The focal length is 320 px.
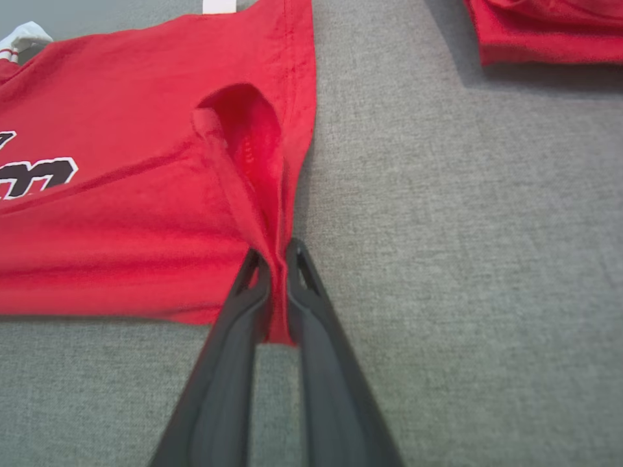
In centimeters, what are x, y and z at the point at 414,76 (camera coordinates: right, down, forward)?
(5.4, -8.3, 17.2)

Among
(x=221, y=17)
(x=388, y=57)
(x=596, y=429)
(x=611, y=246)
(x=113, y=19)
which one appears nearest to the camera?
(x=596, y=429)

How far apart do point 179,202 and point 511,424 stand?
0.475ft

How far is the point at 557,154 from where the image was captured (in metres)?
0.142

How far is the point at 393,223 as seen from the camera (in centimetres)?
13.6

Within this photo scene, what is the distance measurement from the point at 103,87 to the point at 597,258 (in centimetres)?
28.4

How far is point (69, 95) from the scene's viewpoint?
20.8 cm

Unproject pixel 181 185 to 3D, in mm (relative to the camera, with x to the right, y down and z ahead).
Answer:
(-58, -21, 136)

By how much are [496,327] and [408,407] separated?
4.1 cm

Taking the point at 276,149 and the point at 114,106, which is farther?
the point at 114,106

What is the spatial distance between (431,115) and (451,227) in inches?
2.36

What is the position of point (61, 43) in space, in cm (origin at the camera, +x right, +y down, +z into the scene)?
(-19.2, -14.7, 22.1)

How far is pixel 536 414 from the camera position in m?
0.104

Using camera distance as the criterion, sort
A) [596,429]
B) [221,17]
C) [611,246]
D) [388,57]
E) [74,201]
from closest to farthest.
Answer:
[596,429] < [611,246] < [74,201] < [388,57] < [221,17]

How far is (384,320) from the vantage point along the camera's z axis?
12.1cm

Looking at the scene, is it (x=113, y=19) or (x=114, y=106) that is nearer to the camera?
(x=114, y=106)

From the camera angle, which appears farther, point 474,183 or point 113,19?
point 113,19

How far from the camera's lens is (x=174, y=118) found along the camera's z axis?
0.588ft

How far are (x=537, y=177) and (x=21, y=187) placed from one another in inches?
10.58

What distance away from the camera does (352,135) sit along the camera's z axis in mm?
158

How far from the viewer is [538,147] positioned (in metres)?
0.145

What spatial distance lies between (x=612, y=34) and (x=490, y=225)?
0.329 ft

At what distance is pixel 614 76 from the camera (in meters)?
0.157
